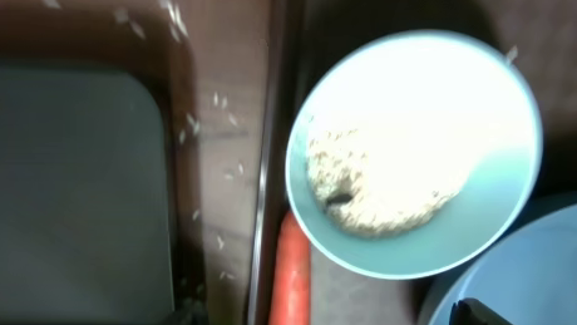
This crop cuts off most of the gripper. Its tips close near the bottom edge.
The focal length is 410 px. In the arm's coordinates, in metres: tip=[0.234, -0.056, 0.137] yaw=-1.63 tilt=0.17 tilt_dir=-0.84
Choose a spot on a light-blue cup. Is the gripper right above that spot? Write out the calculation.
Light-blue cup: pixel (435, 69)
Going straight down, the gripper lands at: (302, 171)
Error right in the image ≈ 0.065 m
Error up in the image ≈ 0.048 m
Image right, in the arm's axes = (cos(yaw), sin(yaw)) = (cos(-1.63), sin(-1.63)) = (-0.059, -0.998)
Image up, in the arm's axes = (-sin(yaw), cos(yaw)) = (0.998, -0.059)
Move = error right · image right + error up · image up = 0.065 · (-0.059, -0.998) + 0.048 · (0.998, -0.059) = (0.044, -0.068) m
New position = tip + move = (0.234, -0.056) + (0.044, -0.068) = (0.278, -0.124) m
Distance to move = √(0.044² + (-0.068)²) = 0.081 m
Lined up (within 0.02 m)? 0.081 ≥ 0.02, so no
